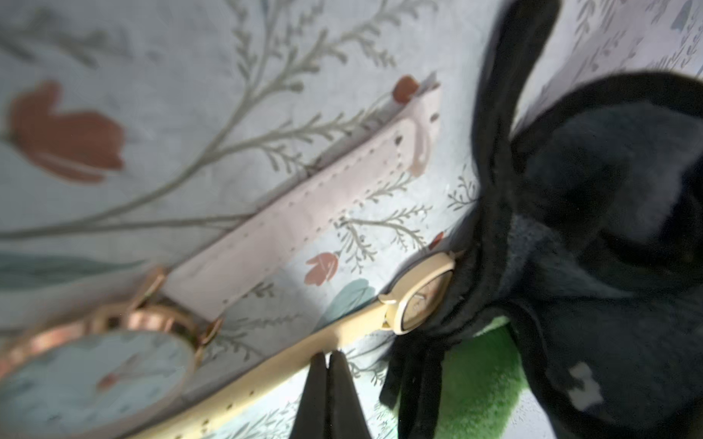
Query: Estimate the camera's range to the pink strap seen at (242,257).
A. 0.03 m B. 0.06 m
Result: B
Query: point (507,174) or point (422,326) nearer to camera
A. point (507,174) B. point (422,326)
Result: A
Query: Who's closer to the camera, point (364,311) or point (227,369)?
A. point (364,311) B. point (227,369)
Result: B
